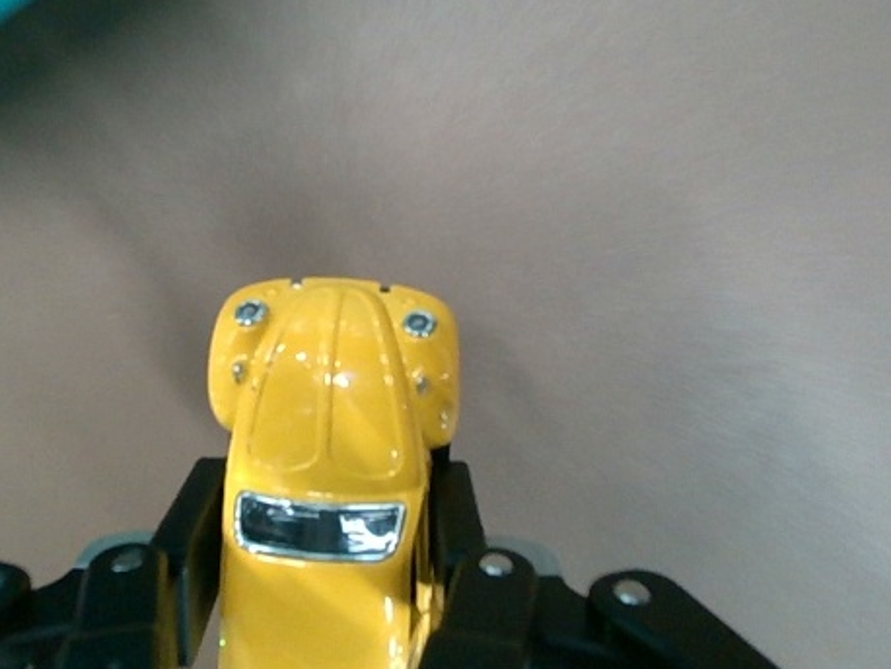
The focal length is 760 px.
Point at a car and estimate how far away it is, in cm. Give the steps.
Pixel: (329, 372)
Edges: (224, 491), (427, 491)
Span in the image = 427 - 224 = 203 px
Real span: about 3.5 cm
Distance = focal length * real span / span in the image = 760 * 3.5 / 203 = 13.1 cm
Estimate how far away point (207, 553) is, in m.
0.139
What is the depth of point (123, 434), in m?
0.246
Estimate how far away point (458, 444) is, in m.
0.234
